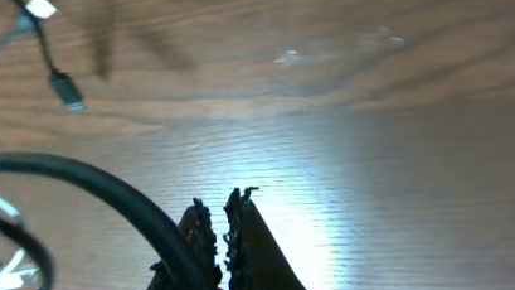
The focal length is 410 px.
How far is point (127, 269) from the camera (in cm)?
37.2
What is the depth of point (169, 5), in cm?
31.2
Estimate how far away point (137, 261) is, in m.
0.367
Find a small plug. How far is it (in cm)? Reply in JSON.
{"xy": [63, 85], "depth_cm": 35.3}
